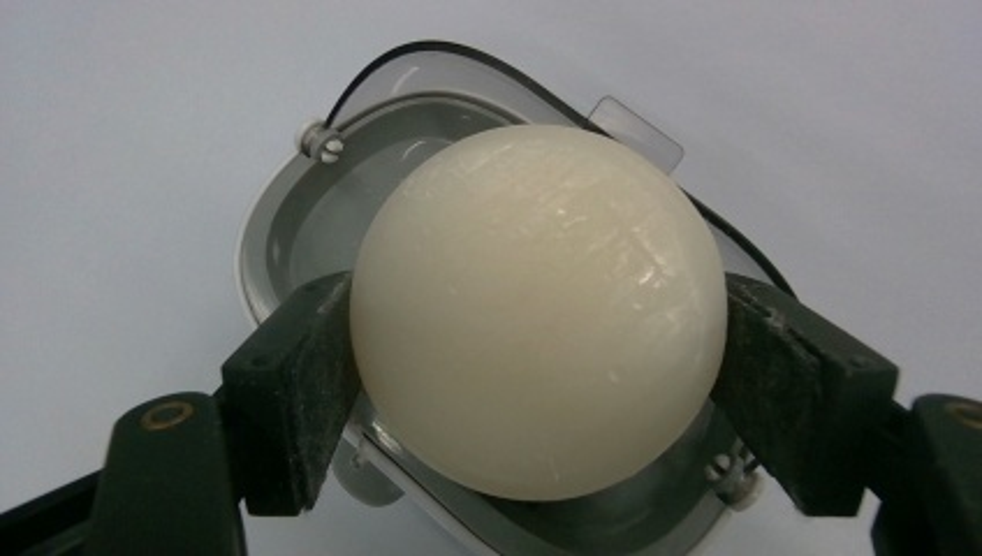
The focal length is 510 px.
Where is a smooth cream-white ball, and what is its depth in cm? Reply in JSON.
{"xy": [540, 290], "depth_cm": 7.1}
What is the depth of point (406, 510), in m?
0.154
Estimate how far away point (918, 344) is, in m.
0.150
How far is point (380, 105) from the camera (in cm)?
12.7
